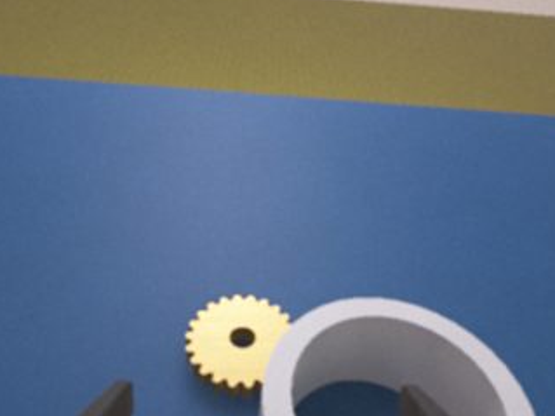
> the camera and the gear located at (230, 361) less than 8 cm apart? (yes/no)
no
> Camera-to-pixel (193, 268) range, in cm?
26.5 cm
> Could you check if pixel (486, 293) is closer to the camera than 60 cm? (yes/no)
yes
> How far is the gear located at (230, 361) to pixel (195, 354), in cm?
1.7 cm
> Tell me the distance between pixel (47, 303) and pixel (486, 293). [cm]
25.1 cm
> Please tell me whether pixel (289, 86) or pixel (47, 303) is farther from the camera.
pixel (289, 86)
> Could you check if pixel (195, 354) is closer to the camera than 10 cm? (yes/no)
no
